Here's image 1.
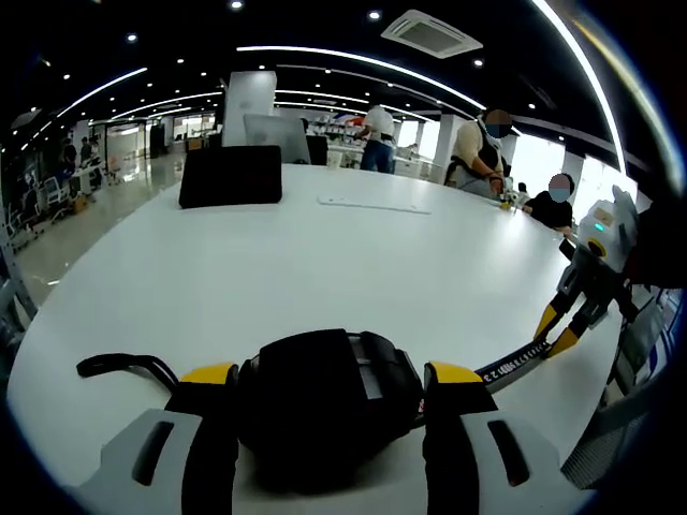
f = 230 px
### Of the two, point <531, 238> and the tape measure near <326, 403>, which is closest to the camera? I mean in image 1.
The tape measure near <326, 403>

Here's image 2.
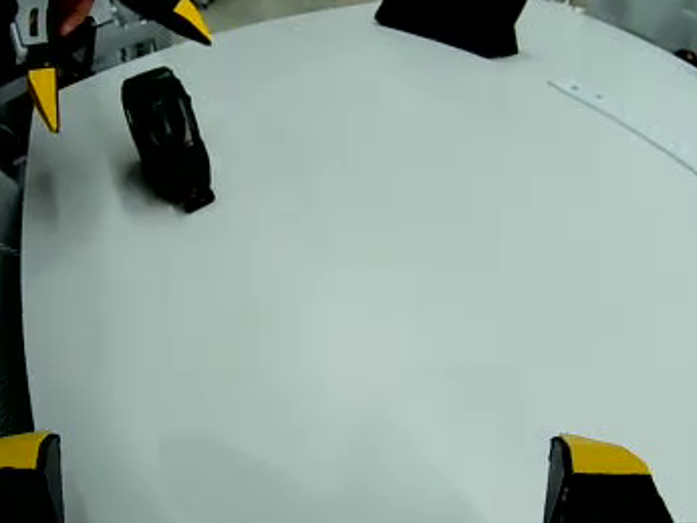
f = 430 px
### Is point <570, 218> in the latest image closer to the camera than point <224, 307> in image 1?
No

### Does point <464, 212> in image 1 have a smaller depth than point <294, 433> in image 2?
No

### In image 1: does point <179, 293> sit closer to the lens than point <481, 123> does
Yes

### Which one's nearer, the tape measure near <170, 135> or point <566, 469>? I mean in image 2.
Point <566, 469>

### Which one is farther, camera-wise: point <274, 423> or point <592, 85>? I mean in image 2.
Point <592, 85>

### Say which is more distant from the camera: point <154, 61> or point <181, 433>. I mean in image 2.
Point <154, 61>

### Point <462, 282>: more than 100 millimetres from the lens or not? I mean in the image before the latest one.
Yes

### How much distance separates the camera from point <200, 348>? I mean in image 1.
155 millimetres

